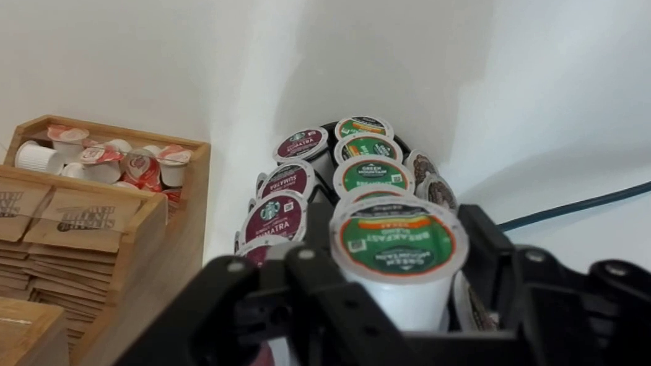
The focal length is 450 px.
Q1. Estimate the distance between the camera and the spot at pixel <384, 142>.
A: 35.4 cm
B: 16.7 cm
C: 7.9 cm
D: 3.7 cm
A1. A

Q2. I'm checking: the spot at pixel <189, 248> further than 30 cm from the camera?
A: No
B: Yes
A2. B

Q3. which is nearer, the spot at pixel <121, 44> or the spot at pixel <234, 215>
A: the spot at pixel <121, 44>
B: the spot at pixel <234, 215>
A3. A

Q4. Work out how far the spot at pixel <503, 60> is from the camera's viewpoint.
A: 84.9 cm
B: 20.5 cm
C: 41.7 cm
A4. C

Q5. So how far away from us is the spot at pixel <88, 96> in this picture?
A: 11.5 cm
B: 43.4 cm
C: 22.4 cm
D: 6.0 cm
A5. B

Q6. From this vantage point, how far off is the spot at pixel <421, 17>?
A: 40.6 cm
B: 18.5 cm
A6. A

